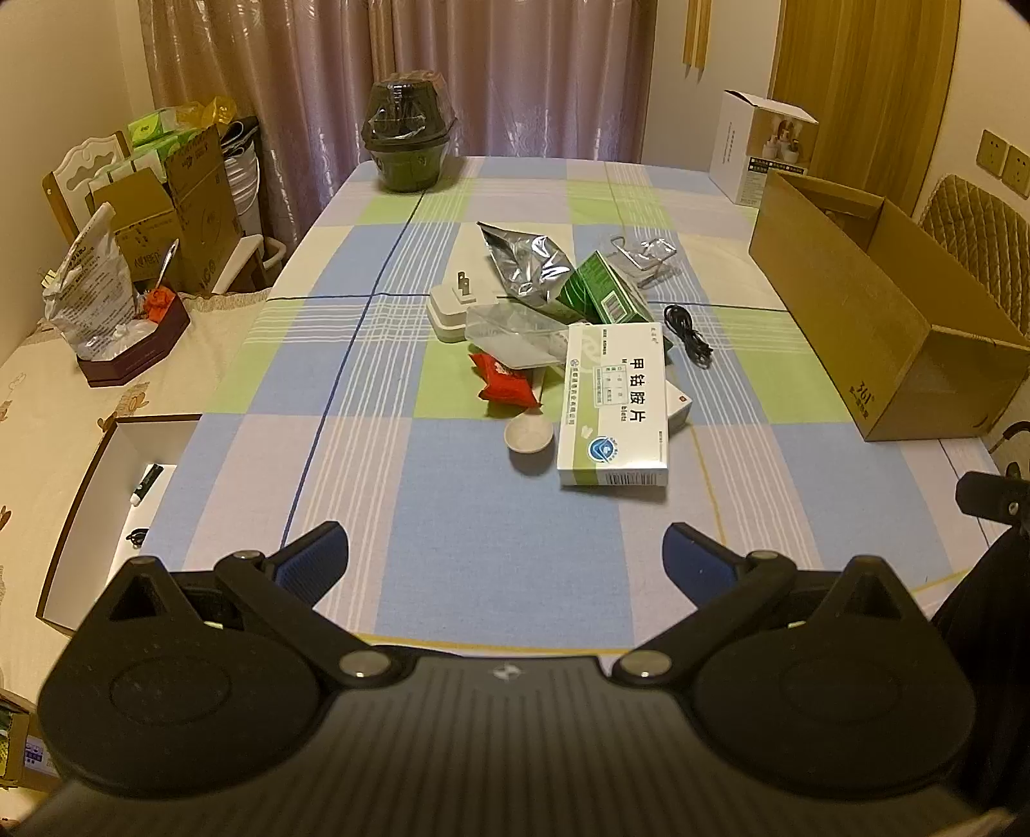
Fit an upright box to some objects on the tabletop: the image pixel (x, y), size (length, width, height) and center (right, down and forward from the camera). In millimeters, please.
white cardboard box: [613, 430]; [117, 70, 60]; [68, -7, 336] mm
red snack packet: [505, 385]; [53, 42, 24]; [-9, -29, 378] mm

